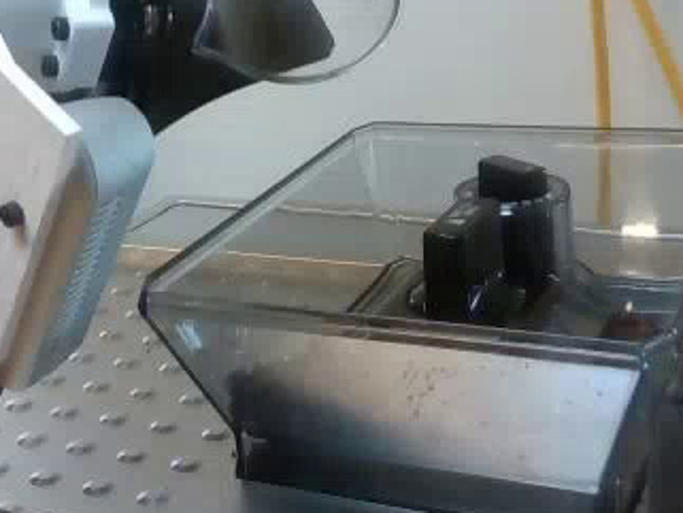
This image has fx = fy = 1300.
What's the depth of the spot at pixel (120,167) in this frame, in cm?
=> I'd estimate 27.0 centimeters.
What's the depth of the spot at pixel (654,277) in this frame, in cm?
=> I'd estimate 42.4 centimeters.
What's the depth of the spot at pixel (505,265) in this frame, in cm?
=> I'd estimate 38.7 centimeters.
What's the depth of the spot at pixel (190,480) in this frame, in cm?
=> I'd estimate 36.1 centimeters.
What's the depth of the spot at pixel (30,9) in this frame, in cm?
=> I'd estimate 30.3 centimeters.
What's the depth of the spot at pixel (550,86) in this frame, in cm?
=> I'd estimate 114.4 centimeters.
